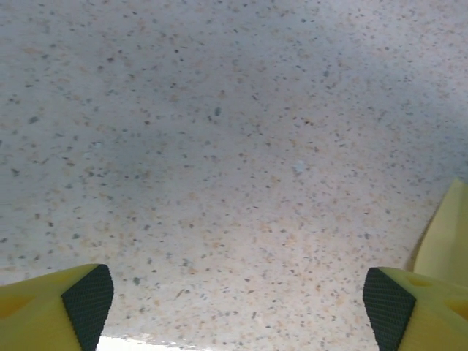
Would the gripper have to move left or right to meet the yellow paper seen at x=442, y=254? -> right
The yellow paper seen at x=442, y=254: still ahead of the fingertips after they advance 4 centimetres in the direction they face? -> Yep
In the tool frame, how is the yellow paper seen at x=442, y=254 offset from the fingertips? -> 16.5 centimetres to the right, 8.7 centimetres down, 10.8 centimetres forward
